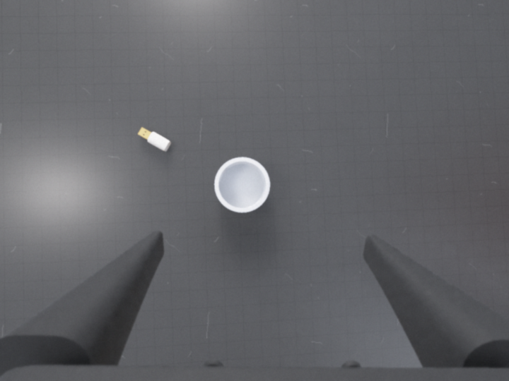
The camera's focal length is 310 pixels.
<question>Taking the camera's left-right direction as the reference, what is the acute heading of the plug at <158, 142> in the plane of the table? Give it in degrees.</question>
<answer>29°.</answer>
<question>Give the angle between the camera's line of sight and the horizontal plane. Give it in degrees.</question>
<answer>86°.</answer>
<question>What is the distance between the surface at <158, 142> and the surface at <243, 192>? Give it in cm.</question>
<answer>10.1 cm.</answer>
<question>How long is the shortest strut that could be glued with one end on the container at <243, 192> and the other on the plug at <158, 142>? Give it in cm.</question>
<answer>6.1 cm.</answer>
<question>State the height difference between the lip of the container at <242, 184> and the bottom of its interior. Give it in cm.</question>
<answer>2.1 cm.</answer>
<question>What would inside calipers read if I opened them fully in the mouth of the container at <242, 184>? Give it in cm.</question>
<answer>4.6 cm.</answer>
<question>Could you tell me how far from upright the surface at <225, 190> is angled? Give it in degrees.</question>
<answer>90°.</answer>
